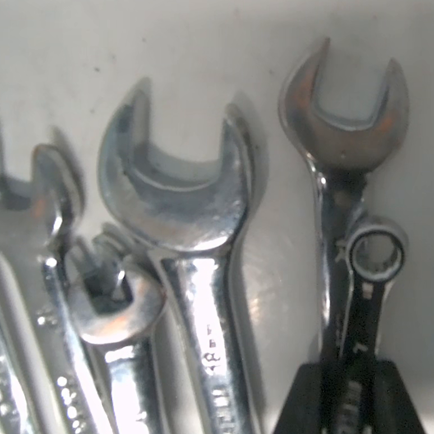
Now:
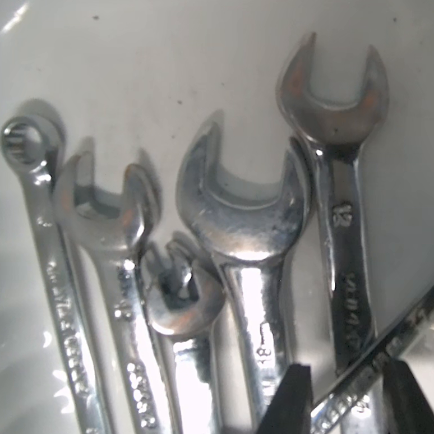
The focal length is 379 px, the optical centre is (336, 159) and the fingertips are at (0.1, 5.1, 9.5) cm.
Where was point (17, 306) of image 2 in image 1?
out of view
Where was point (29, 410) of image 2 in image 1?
out of view
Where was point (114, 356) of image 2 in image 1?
[42, 370]
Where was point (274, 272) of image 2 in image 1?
[221, 262]
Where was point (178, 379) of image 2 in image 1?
[114, 394]
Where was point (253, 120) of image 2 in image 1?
[185, 88]
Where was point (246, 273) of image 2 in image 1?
[187, 266]
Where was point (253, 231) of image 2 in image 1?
[190, 217]
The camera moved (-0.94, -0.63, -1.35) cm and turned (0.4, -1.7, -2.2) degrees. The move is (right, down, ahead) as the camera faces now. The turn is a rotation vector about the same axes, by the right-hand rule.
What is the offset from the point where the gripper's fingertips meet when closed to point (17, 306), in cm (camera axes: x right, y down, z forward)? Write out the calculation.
In image 1: out of view, so can't triangulate
Estimated depth ≈ 11.5 cm
Right of the camera ≈ -9.7 cm
Down from the camera ≈ 4.2 cm
From the fingertips = (right, down, depth) − fingertips = (-9.7, 4.2, 11.5) − (0.1, 5.1, 9.5) = (-9.8, -0.9, 2.0) cm
Between the fingers? no
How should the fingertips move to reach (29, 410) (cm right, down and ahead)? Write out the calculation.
In image 1: out of view, so can't triangulate
Estimated depth ≈ 11.6 cm
Right of the camera ≈ -9.4 cm
Down from the camera ≈ 7.2 cm
From the fingertips = (right, down, depth) − fingertips = (-9.4, 7.2, 11.6) − (0.1, 5.1, 9.5) = (-9.5, 2.1, 2.1) cm
Between the fingers? no
